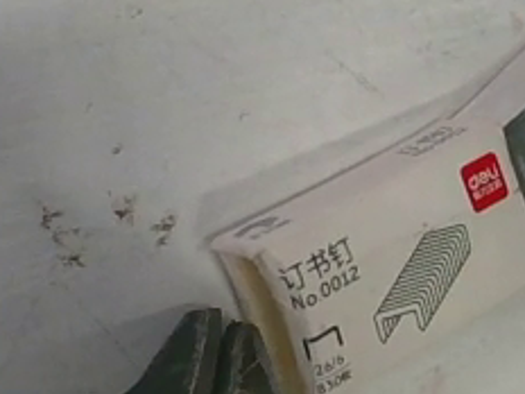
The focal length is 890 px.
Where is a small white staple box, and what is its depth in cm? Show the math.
Pixel: (363, 270)
Edges: (406, 138), (508, 296)
Apparent size = √((508 − 406)² + (296 − 138)²) = 188 px
Physical size ≈ 3.3 cm
Distance = focal length × physical size ÷ apparent size = 890 × 3.3 ÷ 188 = 15.6 cm
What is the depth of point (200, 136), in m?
0.145
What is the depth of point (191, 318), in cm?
14.2
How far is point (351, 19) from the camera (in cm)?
15.3
